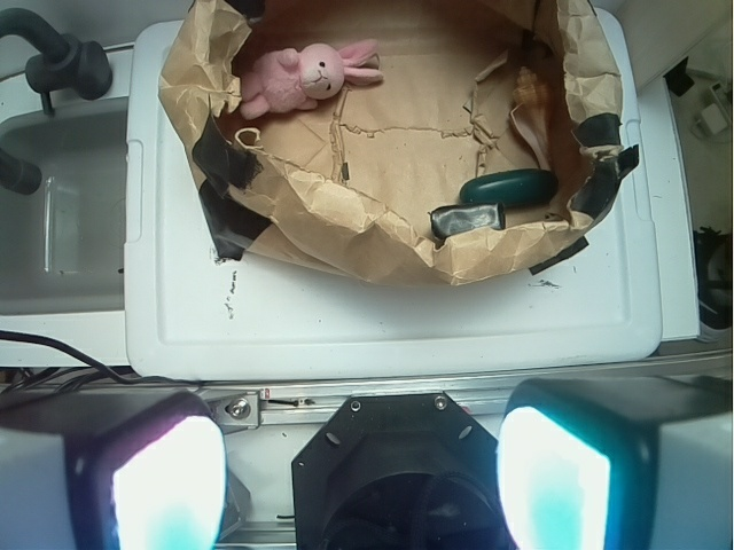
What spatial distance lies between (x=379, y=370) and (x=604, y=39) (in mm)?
247

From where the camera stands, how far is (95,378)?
0.935 feet

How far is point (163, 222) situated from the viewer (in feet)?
0.930

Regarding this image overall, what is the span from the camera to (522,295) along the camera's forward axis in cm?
27.6

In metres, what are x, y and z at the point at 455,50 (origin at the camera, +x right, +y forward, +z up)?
(0.084, 0.286, 0.179)

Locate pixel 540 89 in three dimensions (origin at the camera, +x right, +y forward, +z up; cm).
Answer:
(13.9, 26.4, 13.8)

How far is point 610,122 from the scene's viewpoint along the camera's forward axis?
0.184 m

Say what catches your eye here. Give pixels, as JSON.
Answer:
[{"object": "small tan curl", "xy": [248, 139]}, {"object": "bag", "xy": [379, 248]}]

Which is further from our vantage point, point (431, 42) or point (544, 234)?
point (431, 42)

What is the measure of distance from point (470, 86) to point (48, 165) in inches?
13.89

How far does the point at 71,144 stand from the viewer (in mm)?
300

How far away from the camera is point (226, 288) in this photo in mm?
279

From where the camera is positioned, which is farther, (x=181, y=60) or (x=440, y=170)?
(x=440, y=170)

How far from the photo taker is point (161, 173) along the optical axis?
286 mm

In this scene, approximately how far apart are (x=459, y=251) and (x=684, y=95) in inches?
12.07

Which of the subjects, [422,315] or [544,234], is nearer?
[544,234]

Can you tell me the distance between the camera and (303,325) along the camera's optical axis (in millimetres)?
275

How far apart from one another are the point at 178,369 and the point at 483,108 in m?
0.303
